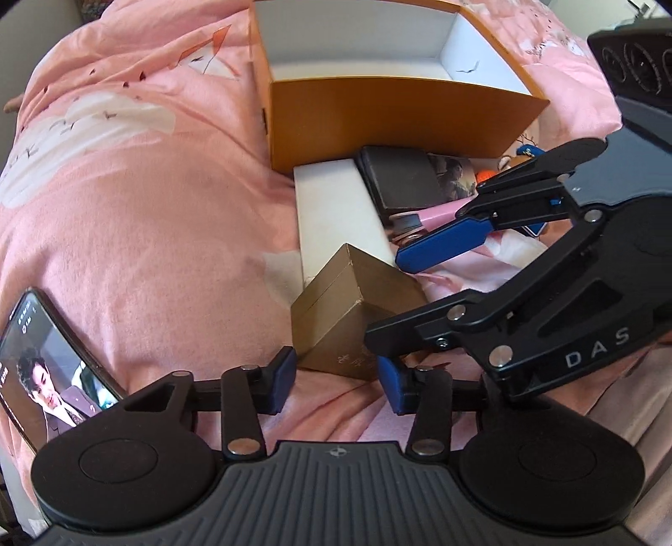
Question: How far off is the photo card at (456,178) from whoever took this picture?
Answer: 310 millimeters

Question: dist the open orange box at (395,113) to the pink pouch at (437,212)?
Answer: 100 millimeters

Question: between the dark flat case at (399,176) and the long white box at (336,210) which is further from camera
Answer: the dark flat case

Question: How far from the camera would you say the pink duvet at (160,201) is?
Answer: 154 millimeters

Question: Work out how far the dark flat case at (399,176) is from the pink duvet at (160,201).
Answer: 205 millimeters

